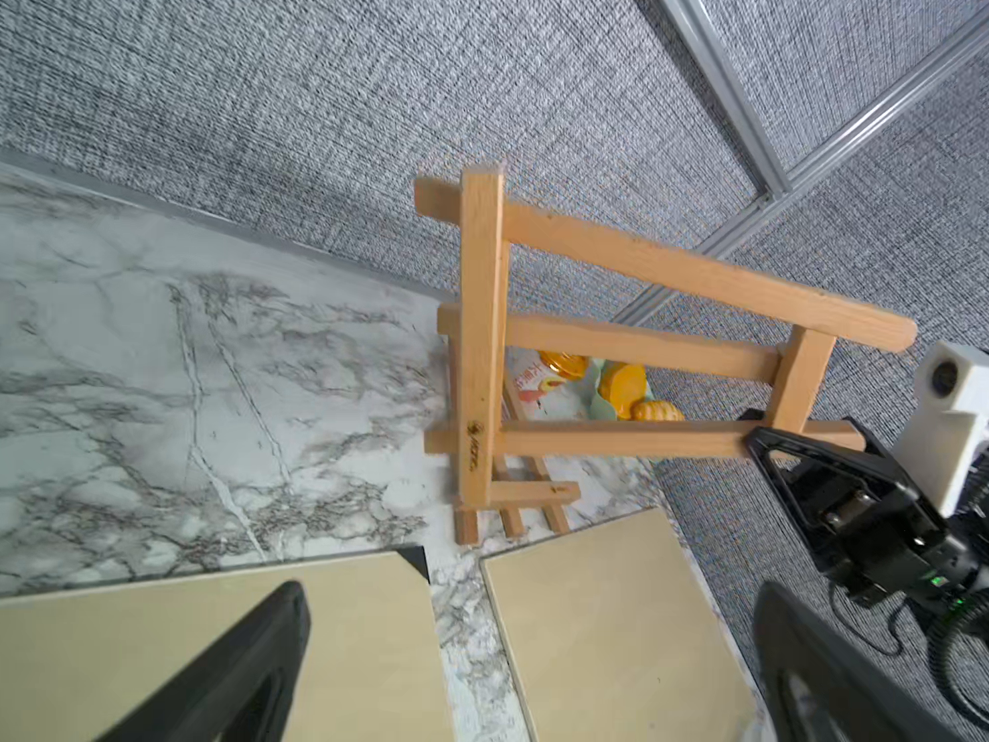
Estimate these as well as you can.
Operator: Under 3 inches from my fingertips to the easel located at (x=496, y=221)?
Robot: no
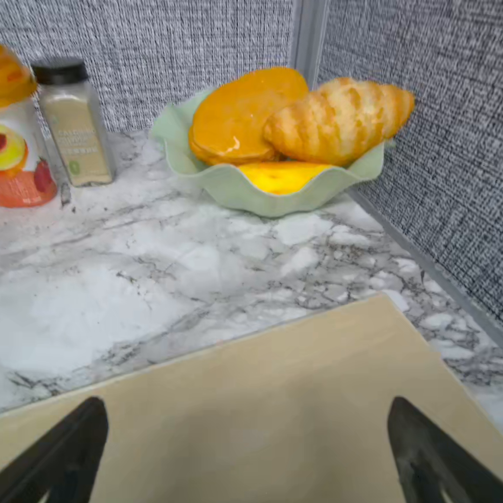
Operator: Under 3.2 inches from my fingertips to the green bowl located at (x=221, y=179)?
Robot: no
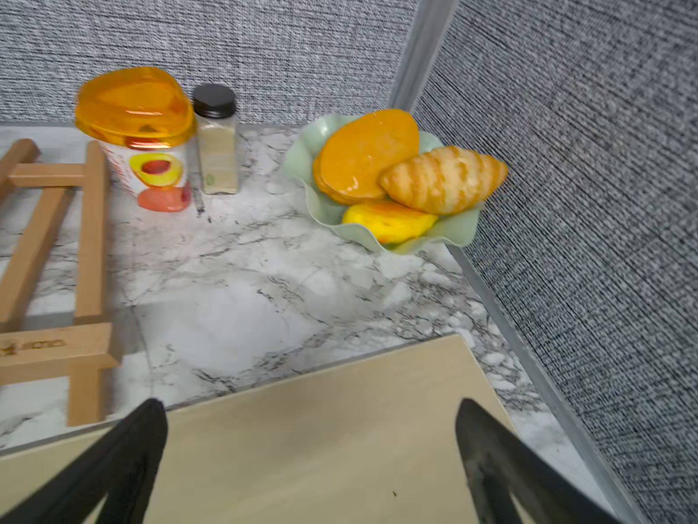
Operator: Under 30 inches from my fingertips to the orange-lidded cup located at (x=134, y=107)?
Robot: yes
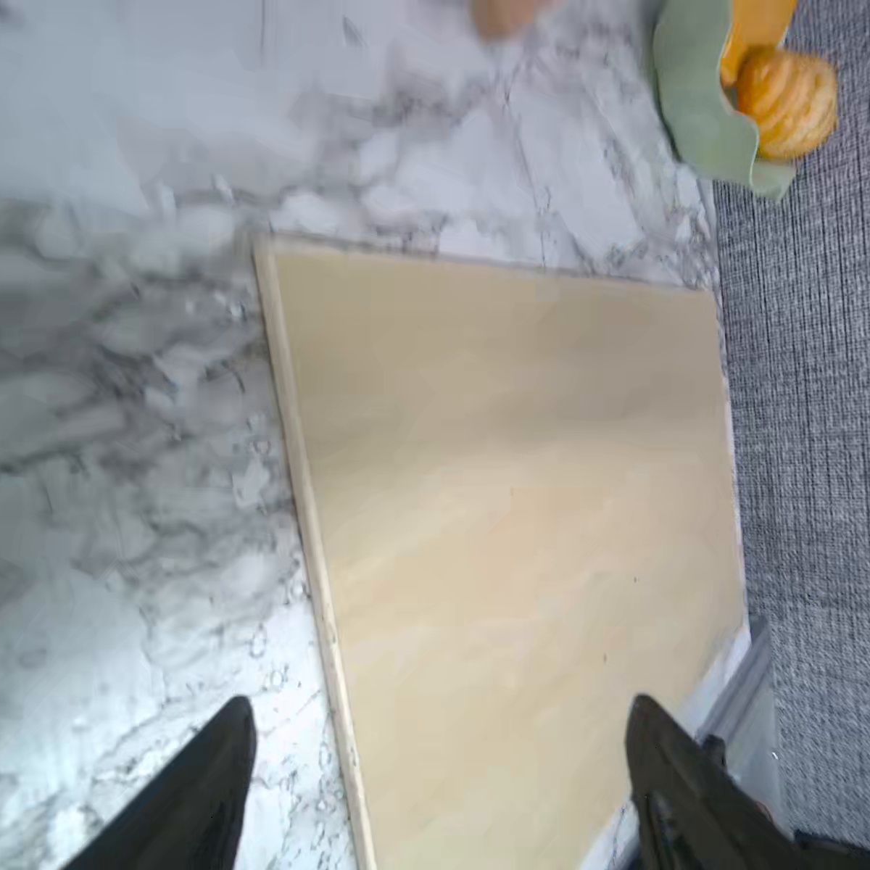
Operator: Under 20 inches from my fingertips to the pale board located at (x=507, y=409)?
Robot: yes
